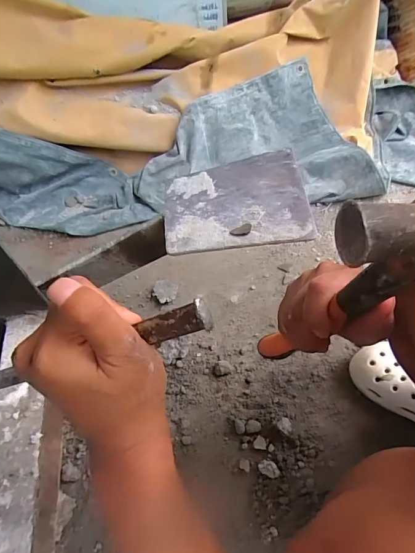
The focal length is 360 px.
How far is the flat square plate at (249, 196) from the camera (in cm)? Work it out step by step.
Edges: (163, 213), (308, 198)
Actual size ≈ 15.5 cm
Size in pixels = sqrt((308 - 163)^2 + (213 - 198)^2) = 146 px
Depth = focal length * actual size / size in pixels = 360 * 15.5 / 146 = 38.2 cm
